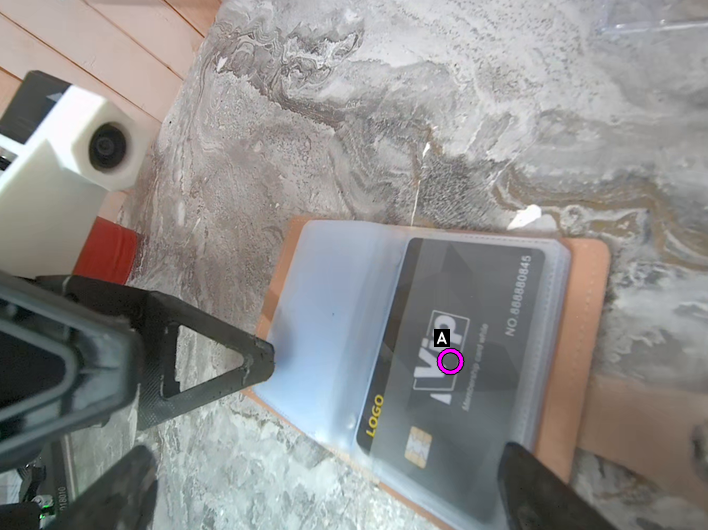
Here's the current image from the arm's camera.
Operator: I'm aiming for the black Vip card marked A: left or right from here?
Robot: right
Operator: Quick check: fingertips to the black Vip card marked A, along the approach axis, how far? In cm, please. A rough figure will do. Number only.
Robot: 4
